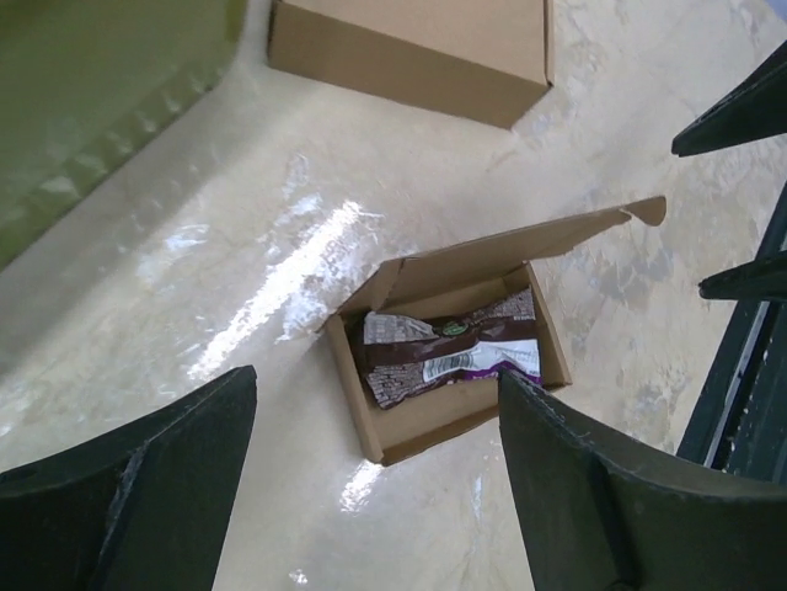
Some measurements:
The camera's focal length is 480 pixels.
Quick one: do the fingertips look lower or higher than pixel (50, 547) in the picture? higher
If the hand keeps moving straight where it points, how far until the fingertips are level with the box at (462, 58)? 225 millimeters
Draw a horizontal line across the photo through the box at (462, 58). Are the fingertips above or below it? below
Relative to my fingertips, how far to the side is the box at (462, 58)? 48 millimeters to the right
